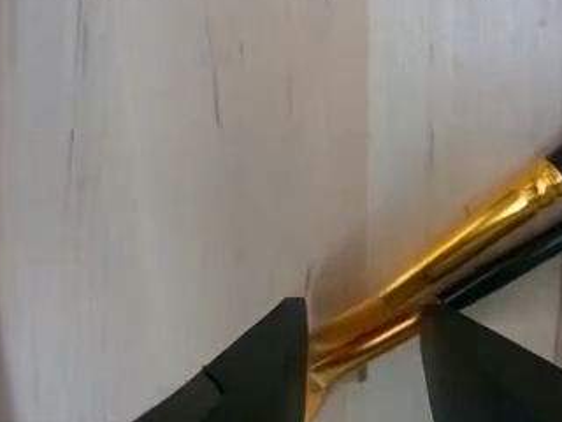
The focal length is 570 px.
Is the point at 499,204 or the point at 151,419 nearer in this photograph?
the point at 151,419

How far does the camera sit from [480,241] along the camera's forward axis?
0.336 ft

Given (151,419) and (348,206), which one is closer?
(151,419)

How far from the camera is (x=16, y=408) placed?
0.12m

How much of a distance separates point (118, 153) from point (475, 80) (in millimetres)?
65

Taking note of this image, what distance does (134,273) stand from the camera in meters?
0.11

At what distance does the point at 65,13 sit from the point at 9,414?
0.08 metres

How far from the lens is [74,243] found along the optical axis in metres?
0.11

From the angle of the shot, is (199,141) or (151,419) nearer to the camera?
(151,419)

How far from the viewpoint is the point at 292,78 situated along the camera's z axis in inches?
3.95

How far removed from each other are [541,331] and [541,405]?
0.167 feet

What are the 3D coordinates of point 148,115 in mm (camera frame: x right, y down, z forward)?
(-23, -17, 103)

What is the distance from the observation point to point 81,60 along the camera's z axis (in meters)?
0.10

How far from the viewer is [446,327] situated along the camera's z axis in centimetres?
9.1

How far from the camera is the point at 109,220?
0.356 feet

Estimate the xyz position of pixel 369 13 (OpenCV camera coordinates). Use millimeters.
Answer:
(15, -34, 97)

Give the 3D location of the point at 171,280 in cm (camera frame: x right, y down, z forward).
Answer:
(-2.1, 1.3, 11.1)

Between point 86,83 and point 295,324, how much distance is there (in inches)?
2.19

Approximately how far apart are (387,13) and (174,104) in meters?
0.04

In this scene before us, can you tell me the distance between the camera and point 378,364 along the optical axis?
4.47 inches
